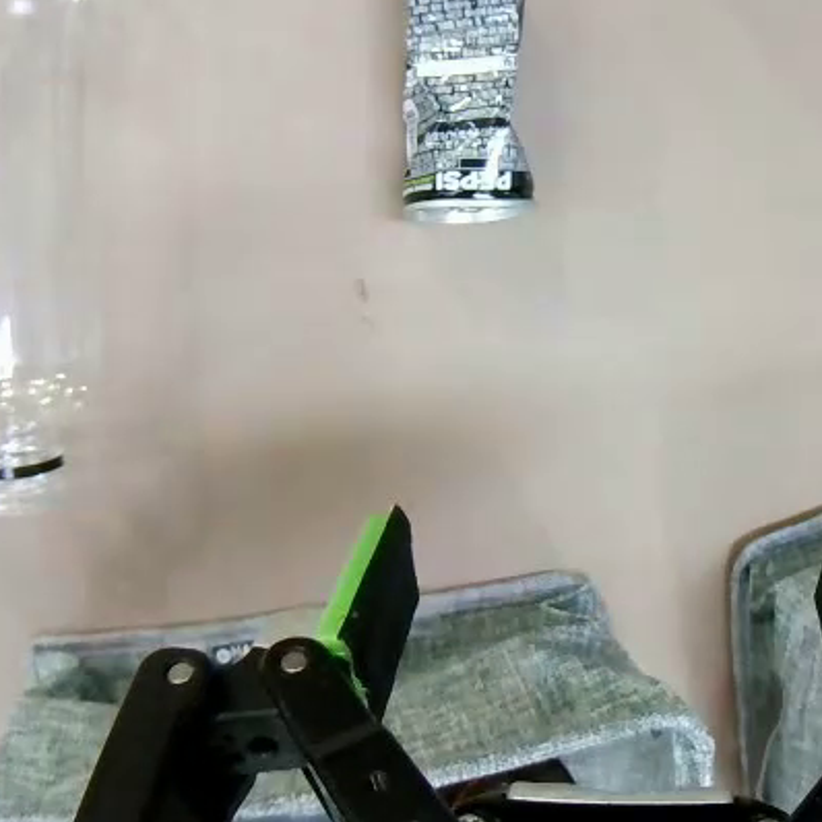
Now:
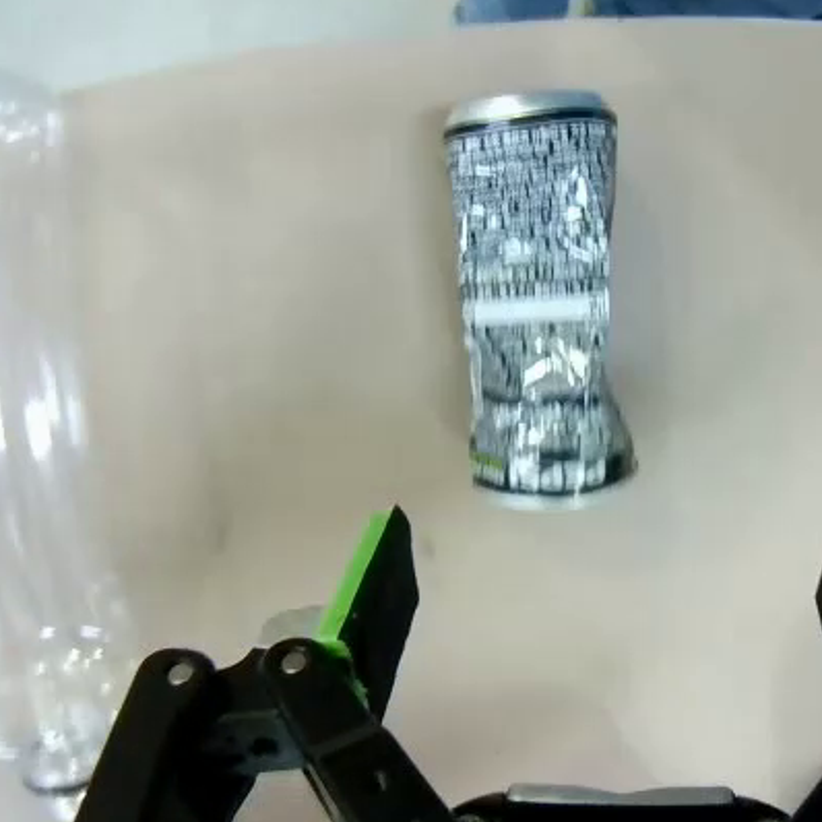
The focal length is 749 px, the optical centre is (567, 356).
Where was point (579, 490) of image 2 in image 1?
[491, 192]
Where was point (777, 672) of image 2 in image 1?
[665, 446]
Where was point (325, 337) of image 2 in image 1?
[298, 109]
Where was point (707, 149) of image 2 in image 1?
[594, 2]
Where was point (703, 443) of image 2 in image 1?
[590, 218]
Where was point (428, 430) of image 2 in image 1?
[371, 185]
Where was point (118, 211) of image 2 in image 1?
[150, 12]
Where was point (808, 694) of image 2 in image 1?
[696, 477]
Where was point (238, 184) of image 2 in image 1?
out of view
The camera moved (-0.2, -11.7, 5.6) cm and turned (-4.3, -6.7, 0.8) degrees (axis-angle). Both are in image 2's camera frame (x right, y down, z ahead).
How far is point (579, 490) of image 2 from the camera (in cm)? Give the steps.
Same point in image 1: (491, 192)
Lens distortion: small
With the camera's turn undone = (491, 192) rotated by (4.3, 6.7, -0.8) degrees = (576, 133)
Shift in y = 133 - 490 = -357 px
Pixels from centre = 133 - 356 = -223 px
Depth = (focal length · move down - pixels from centre · move ahead) / shift = (749 · (-11.7) - (-223) · 5.6) / (-357) = (-8763.3 - (-1248.8)) / (-357) = -7514.5 / (-357) = 21.0 cm
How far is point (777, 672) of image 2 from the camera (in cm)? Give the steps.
Same point in image 1: (665, 446)
Lens distortion: too large to triangulate
Depth by eye ≈ 28.8 cm
